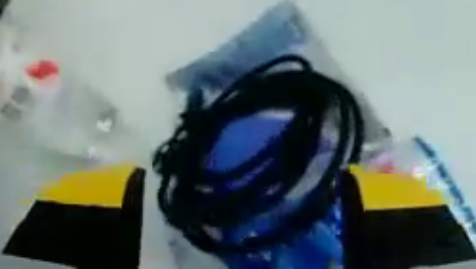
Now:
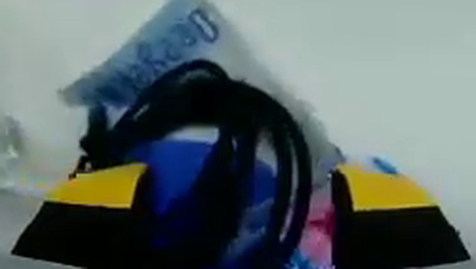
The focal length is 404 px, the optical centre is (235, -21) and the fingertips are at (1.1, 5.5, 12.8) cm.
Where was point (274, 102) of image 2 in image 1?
[344, 89]
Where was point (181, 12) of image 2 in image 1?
[279, 19]
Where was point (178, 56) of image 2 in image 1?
[273, 52]
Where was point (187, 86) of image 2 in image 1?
[273, 77]
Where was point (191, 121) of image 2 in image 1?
[276, 103]
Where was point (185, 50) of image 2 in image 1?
[278, 48]
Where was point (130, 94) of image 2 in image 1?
[227, 80]
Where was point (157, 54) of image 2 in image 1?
[256, 50]
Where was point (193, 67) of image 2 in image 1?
[282, 60]
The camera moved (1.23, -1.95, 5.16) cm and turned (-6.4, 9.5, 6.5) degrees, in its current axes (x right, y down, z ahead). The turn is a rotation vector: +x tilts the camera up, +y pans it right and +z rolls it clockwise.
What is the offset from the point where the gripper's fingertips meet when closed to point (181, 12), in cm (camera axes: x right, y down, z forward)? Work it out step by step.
In image 1: (279, 19)
Lens distortion: small
Corrected for the turn = (279, 19) rotated by (6.4, -9.5, -6.5) degrees = (213, -28)
Disparity in y = -28 - 12 = -40 px
Pixels from centre = -28 - (-21) = -7 px
Depth = (focal length * move down - pixels from centre * move ahead) / disparity = (404 * (-1.95) - (-7) * 5.16) / (-40) = (-787.8 - (-36.12)) / (-40) = -751.68 / (-40) = 18.8 cm
Right of the camera = (x - centre x) * depth / focal length = (181 - 235) * 18.8 / 404 = -2.5 cm
Down from the camera = (y - centre y) * depth / focal length = (12 - (-21)) * 18.8 / 404 = 1.5 cm
Offset = (right, down, depth) - fingertips = (-2.5, 1.5, 18.8) - (1.1, 5.5, 12.8) = (-3.6, -4.0, 6.0) cm
Between the fingers? no
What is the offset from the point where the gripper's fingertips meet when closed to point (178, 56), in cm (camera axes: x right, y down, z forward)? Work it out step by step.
In image 1: (273, 52)
Lens distortion: small
Corrected for the turn = (273, 52) rotated by (6.4, -9.5, -6.5) degrees = (211, 5)
Disparity in y = 5 - 56 = -51 px
Pixels from centre = 5 - (-21) = 26 px
Depth = (focal length * move down - pixels from centre * move ahead) / disparity = (404 * (-1.95) - 26 * 5.16) / (-51) = (-787.8 - 134.16) / (-51) = -921.96 / (-51) = 18.1 cm
Right of the camera = (x - centre x) * depth / focal length = (178 - 235) * 18.1 / 404 = -2.6 cm
Down from the camera = (y - centre y) * depth / focal length = (56 - (-21)) * 18.1 / 404 = 3.4 cm
Offset = (right, down, depth) - fingertips = (-2.6, 3.4, 18.1) - (1.1, 5.5, 12.8) = (-3.7, -2.1, 5.3) cm
Between the fingers? no
